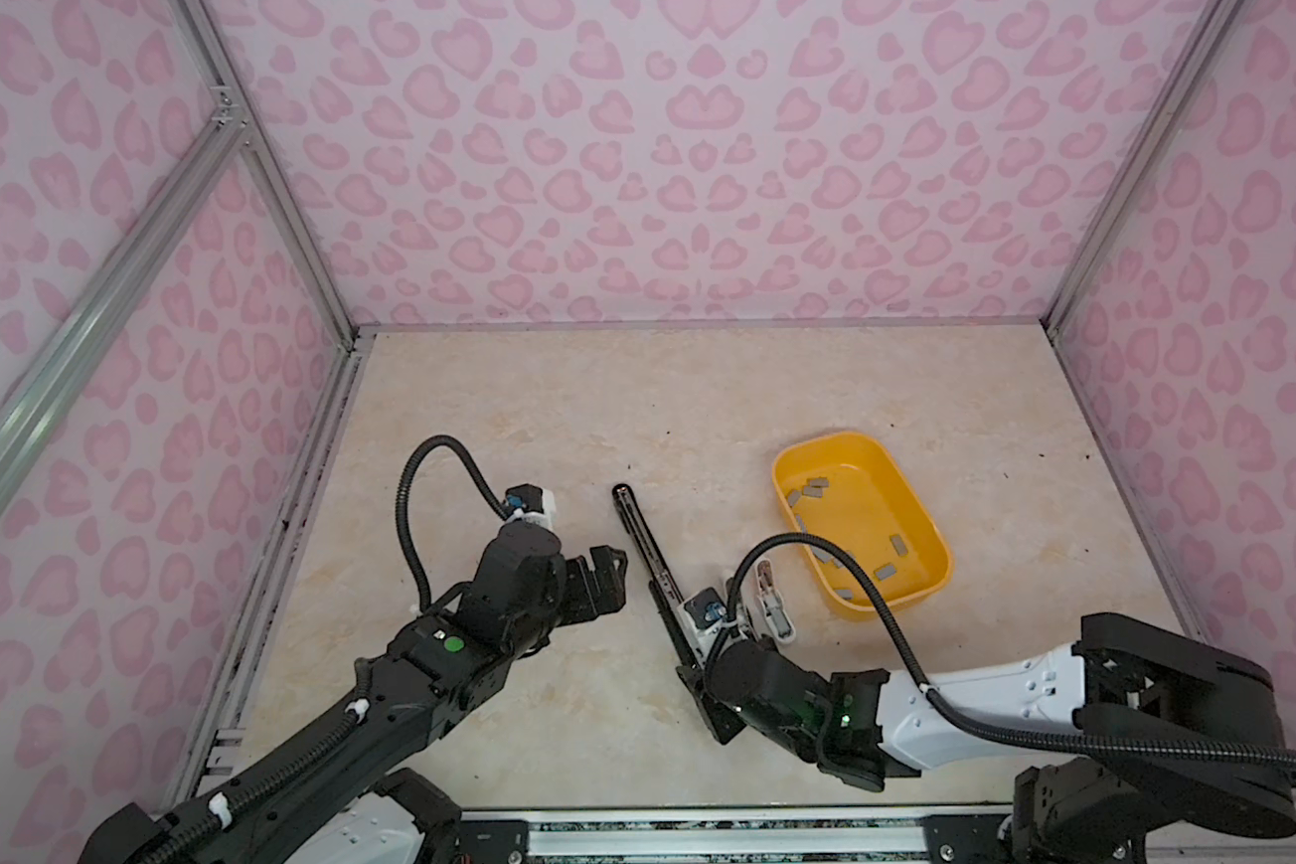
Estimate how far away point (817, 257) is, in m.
1.171
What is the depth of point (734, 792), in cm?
79.1
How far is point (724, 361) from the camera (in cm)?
119.2
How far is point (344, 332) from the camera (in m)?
1.249
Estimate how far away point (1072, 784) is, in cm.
59.2
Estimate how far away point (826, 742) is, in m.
0.640
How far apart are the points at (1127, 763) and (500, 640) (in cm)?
44.9
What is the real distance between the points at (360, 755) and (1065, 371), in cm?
117.0
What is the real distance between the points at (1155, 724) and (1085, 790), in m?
0.170
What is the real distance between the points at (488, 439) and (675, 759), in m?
0.511
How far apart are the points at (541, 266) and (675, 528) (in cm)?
47.3
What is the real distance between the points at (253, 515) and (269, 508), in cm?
4.6
